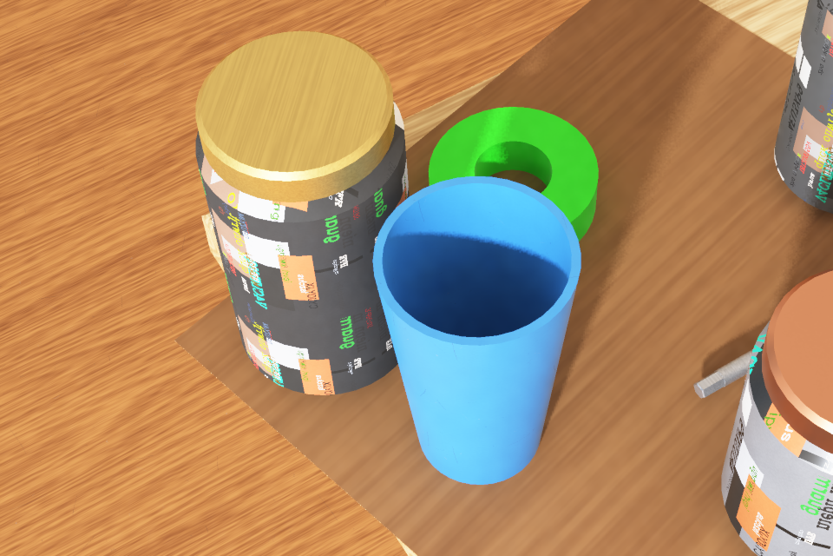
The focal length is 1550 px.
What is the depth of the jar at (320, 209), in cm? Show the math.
Actual size: about 6.8 cm
Opposite edges: (216, 236), (408, 188)
Size in pixels = sqrt((408 - 216)^2 + (236 - 188)^2) = 198 px
Distance = focal length * actual size / size in pixels = 1550 * 6.8 / 198 = 53.2 cm
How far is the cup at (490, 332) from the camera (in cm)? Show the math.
Actual size: about 6.2 cm
Opposite edges: (383, 307), (560, 349)
Size in pixels = sqrt((560 - 383)^2 + (349 - 307)^2) = 182 px
Distance = focal length * actual size / size in pixels = 1550 * 6.2 / 182 = 52.8 cm
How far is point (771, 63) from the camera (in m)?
0.688
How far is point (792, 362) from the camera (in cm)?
48.0
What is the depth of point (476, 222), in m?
0.528
